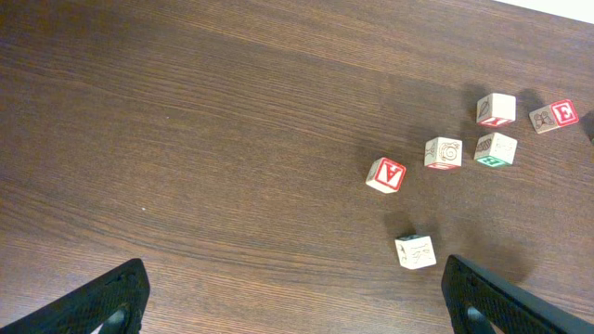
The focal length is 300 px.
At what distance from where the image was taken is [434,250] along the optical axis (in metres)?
0.36

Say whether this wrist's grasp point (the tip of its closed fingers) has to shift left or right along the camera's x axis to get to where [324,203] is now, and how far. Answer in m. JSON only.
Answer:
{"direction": "right", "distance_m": 0.032}

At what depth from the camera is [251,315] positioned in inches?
12.79

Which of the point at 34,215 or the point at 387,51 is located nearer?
the point at 34,215

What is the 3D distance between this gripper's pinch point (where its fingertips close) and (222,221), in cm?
26.0

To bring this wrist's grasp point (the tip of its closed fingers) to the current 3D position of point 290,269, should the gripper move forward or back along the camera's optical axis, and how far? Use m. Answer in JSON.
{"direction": "forward", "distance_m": 0.242}

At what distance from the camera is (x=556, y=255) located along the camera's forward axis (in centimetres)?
37.0

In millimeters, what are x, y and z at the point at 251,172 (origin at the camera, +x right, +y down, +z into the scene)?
(-54, 5, 352)

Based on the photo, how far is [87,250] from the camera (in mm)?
320

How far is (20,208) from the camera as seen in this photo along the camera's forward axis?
12.65 inches

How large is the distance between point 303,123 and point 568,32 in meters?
0.41

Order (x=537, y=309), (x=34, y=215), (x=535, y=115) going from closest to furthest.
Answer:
(x=537, y=309) < (x=34, y=215) < (x=535, y=115)

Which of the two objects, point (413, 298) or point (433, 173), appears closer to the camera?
point (413, 298)

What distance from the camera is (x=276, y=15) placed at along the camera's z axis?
1.283 feet

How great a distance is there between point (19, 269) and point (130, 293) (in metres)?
0.34

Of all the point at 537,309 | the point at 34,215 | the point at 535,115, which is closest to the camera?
the point at 537,309

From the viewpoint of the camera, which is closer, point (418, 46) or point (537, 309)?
point (537, 309)

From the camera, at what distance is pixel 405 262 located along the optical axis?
1.098 ft

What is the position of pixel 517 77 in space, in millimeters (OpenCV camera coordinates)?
(302, -125, 410)

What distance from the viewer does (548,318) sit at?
2.43 inches

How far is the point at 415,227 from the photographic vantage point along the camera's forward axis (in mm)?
360

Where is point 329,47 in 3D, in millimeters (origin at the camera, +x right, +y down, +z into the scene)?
(42, -156, 390)

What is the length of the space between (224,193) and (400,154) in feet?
0.72

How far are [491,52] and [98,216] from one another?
1.763 feet

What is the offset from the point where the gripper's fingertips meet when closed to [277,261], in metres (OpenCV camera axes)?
(-0.022, 0.071, 0.242)

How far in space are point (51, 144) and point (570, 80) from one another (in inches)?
26.40

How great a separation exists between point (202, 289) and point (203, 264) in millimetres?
26
